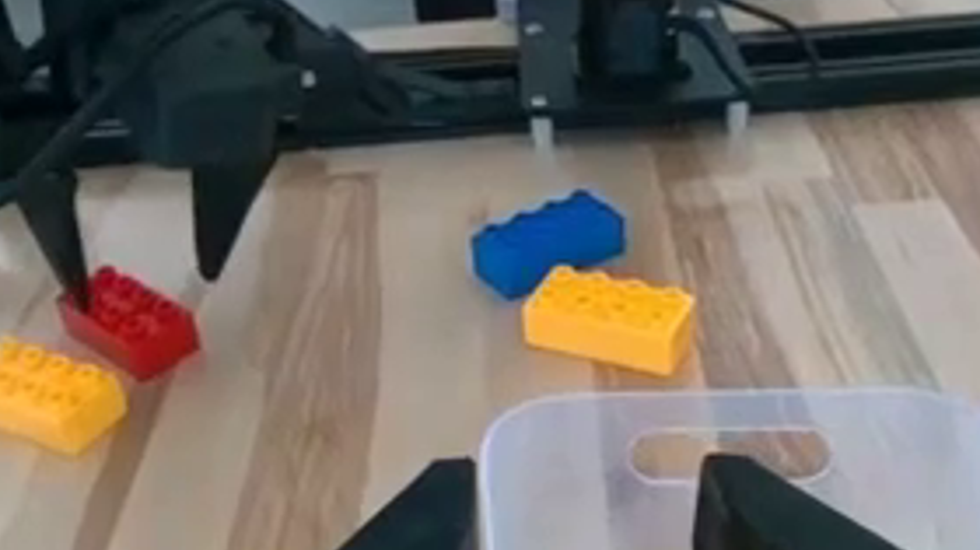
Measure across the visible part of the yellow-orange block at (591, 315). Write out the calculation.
Actual span ≈ 6.7 cm
Endpoints: (528, 303), (689, 335)
Span in the image = √((689 − 528)² + (335 − 303)²) = 164 px
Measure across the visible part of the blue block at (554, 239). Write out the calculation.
Actual span ≈ 7.1 cm
Endpoints: (476, 273), (618, 212)
Span in the image = √((618 − 476)² + (273 − 212)²) = 155 px
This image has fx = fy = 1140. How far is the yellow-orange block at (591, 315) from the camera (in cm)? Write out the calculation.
Distance = focal length × actual span ÷ span in the image = 1140 × 6.7 ÷ 164 = 46.6 cm
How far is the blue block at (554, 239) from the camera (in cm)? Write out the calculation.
Distance = focal length × actual span ÷ span in the image = 1140 × 7.1 ÷ 155 = 52.2 cm
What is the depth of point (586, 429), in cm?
32.3
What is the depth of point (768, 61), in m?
0.661
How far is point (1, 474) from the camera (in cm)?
44.2
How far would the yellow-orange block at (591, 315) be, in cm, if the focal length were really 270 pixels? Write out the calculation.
Distance = focal length × actual span ÷ span in the image = 270 × 6.7 ÷ 164 = 11.0 cm
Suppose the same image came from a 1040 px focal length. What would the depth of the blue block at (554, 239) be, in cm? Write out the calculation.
Distance = focal length × actual span ÷ span in the image = 1040 × 7.1 ÷ 155 = 47.6 cm
